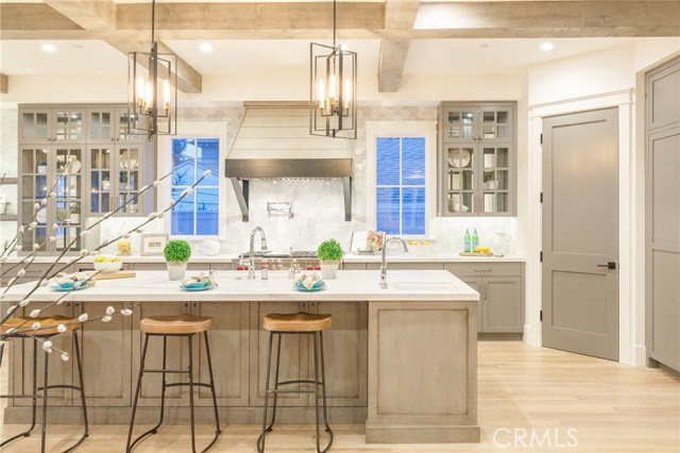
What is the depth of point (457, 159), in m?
5.83
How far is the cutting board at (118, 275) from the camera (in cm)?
370.7
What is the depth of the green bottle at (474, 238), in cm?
604.3
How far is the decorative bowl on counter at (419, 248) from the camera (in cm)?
588.7
